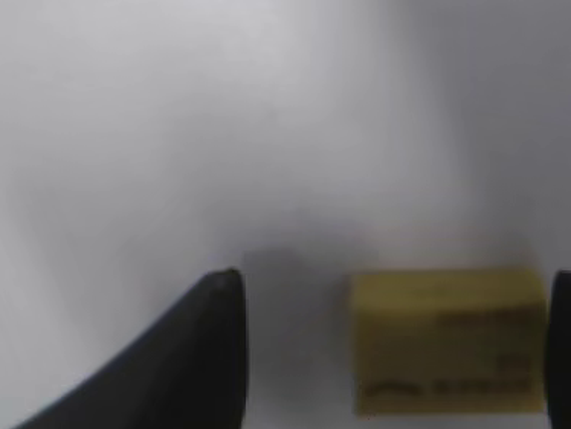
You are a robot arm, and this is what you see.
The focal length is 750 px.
the depth at the small yellow eraser?
=> approximately 4.9 inches
Q: lateral offset of the small yellow eraser from the end effector's fingertips.
=> right by 0.3 inches
